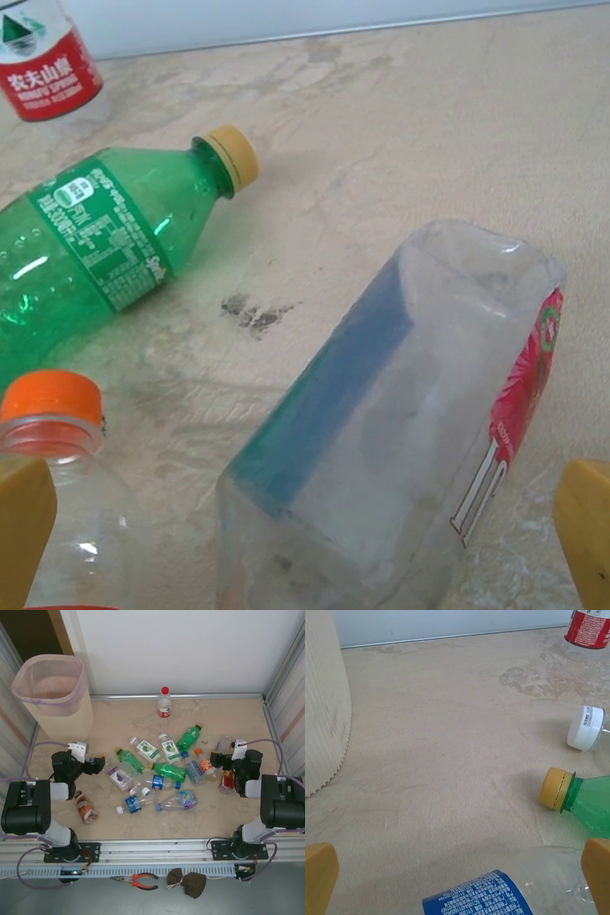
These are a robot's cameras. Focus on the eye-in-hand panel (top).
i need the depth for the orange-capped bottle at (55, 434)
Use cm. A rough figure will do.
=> Approximately 15 centimeters.
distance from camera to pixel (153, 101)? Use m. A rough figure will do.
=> I'd estimate 0.36 meters.
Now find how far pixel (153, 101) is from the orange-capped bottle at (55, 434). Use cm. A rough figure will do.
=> It comes to 29 centimeters.
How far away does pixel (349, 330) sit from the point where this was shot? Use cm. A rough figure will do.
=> Somewhere near 15 centimeters.
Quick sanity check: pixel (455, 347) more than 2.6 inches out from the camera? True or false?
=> true
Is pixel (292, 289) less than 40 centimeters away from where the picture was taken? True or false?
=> true
